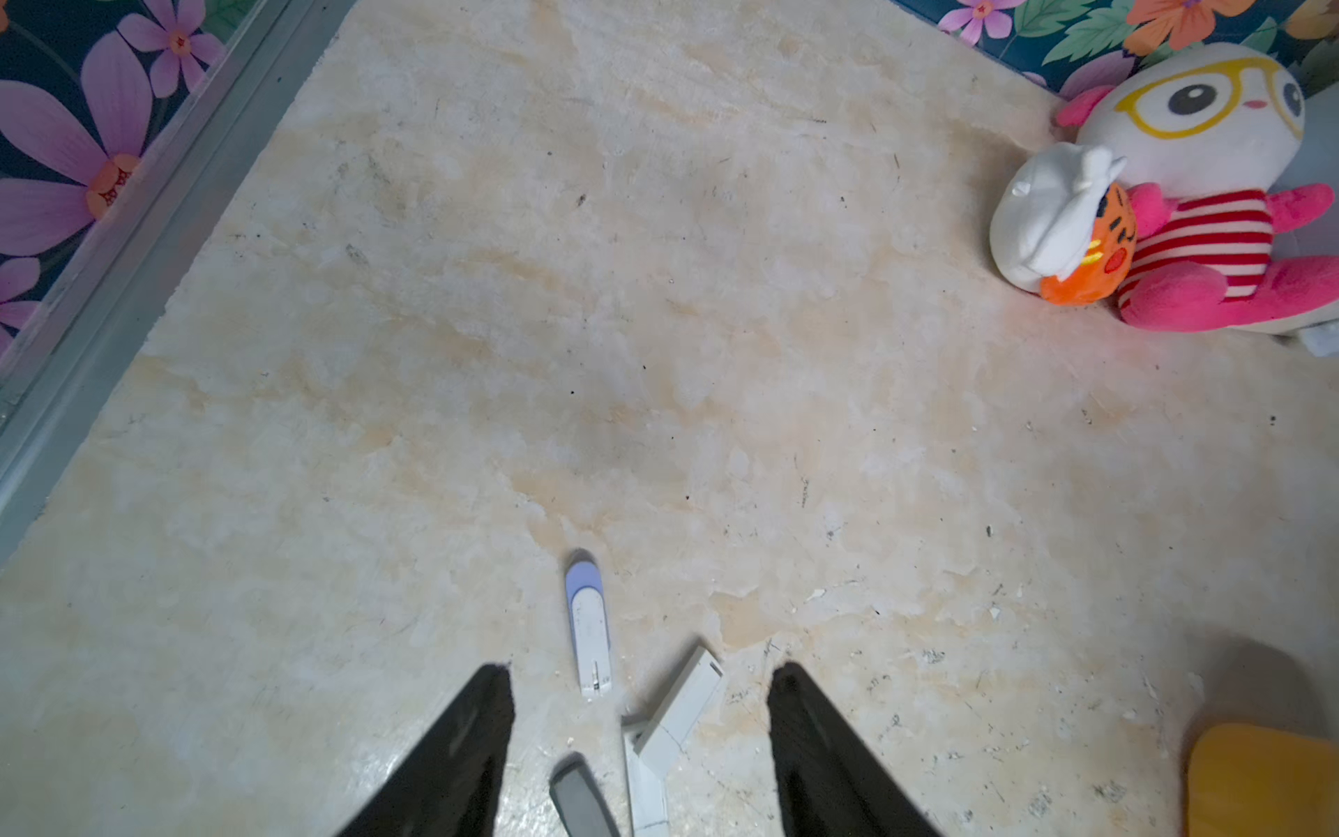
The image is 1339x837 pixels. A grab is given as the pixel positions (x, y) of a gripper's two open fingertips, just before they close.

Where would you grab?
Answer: [[547, 635], [629, 617]]

